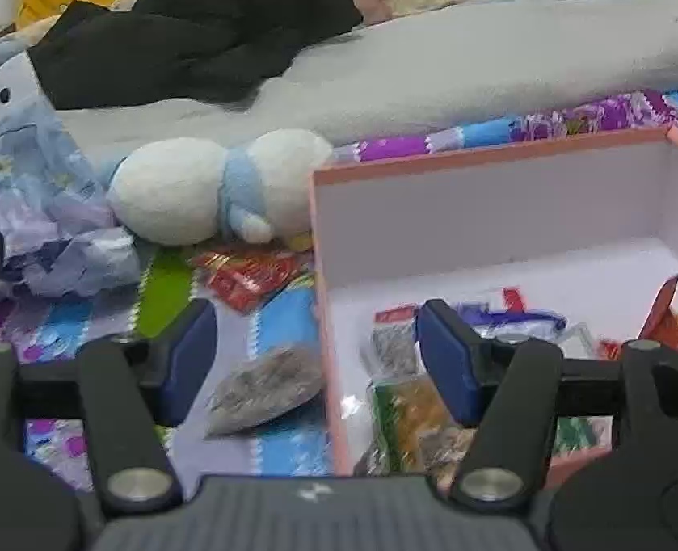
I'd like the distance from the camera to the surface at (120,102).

From where the picture was taken, the surface at (120,102) is about 0.821 m away.

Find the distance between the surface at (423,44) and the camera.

The distance between the camera and the surface at (423,44) comes out to 0.893 m.

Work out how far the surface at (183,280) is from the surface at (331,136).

The Euclidean distance from the surface at (183,280) to the surface at (331,136) measures 0.261 m.

